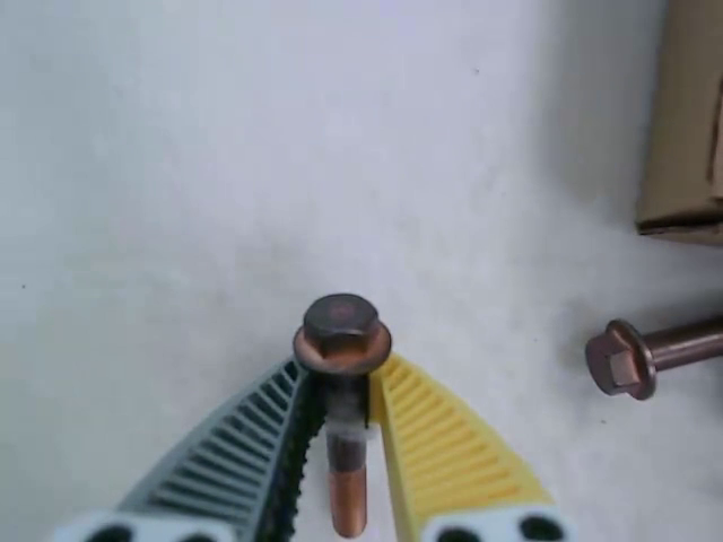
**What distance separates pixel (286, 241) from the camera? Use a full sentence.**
Pixel (286, 241) sits 16.0 cm from the camera.

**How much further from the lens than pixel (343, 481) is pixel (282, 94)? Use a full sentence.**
The front-to-back separation from pixel (343, 481) back to pixel (282, 94) is 3.2 cm.

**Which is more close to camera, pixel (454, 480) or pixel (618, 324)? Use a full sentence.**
Of pixel (454, 480) and pixel (618, 324), nearest the camera position is pixel (454, 480).

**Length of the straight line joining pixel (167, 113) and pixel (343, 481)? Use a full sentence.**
The estimated distance from pixel (343, 481) to pixel (167, 113) is 12.6 cm.

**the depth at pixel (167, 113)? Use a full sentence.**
Pixel (167, 113) sits 16.7 cm from the camera.

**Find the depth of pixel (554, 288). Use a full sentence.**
In this image, the depth of pixel (554, 288) is roughly 14.9 cm.

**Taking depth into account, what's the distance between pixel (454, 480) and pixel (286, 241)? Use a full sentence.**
The distance of pixel (454, 480) from pixel (286, 241) is about 9.6 cm.

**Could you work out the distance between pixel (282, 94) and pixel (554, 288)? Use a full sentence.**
The 3D distance between pixel (282, 94) and pixel (554, 288) comes to 10.3 cm.

